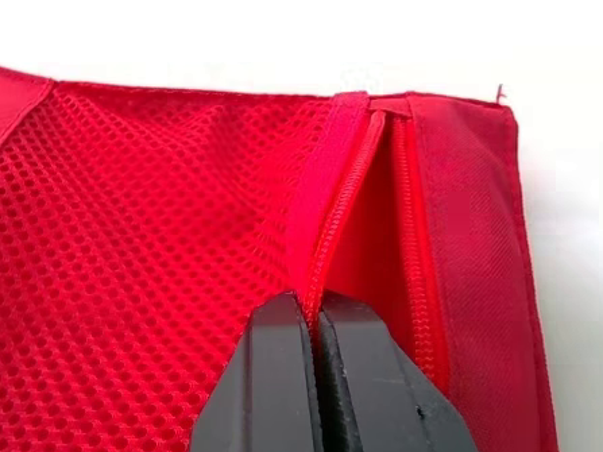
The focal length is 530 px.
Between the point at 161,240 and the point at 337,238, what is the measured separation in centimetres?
5.0

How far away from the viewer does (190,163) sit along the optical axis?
0.141 metres

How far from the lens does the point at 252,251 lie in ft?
0.408

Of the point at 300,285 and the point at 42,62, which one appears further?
the point at 42,62

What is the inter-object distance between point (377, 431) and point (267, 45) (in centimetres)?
18.5

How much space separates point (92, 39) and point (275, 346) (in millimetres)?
189

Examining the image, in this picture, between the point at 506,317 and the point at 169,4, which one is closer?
the point at 506,317

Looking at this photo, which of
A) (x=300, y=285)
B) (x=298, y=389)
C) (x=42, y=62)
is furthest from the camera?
(x=42, y=62)

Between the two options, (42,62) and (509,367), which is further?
(42,62)

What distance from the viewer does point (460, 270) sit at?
10.8 cm

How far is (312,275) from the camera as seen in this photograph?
9.3cm

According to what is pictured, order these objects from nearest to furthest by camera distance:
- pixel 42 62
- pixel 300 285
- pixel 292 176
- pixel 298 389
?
pixel 298 389
pixel 300 285
pixel 292 176
pixel 42 62

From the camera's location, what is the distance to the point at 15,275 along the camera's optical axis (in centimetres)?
11.8

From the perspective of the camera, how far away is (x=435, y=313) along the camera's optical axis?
10.0 cm

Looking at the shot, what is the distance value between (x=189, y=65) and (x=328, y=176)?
0.383 feet

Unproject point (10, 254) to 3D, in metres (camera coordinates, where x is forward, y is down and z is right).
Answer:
(0.122, 0.007, -0.071)

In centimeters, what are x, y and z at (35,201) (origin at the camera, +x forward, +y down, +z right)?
(13.1, -0.6, -6.8)

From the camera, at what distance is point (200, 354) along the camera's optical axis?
10.8 centimetres

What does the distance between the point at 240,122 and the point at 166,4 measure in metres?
0.115

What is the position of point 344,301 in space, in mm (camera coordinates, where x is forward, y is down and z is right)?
(88, 13, 7)

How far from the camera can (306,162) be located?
0.425 ft

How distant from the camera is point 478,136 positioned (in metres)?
0.135

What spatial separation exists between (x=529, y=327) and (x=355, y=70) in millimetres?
128
